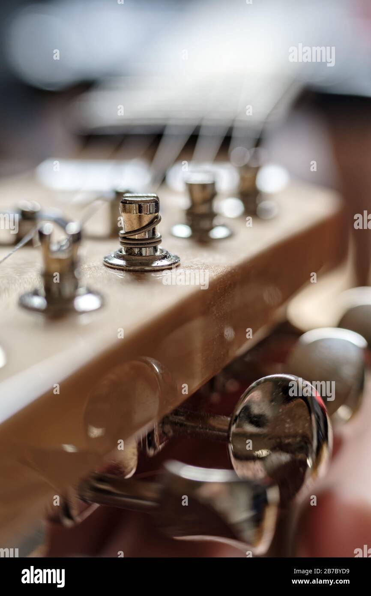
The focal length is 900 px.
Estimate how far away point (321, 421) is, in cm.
11.9
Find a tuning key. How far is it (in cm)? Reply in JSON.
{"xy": [204, 507], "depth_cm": 11.7}
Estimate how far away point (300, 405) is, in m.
0.119
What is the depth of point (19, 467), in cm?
9.8
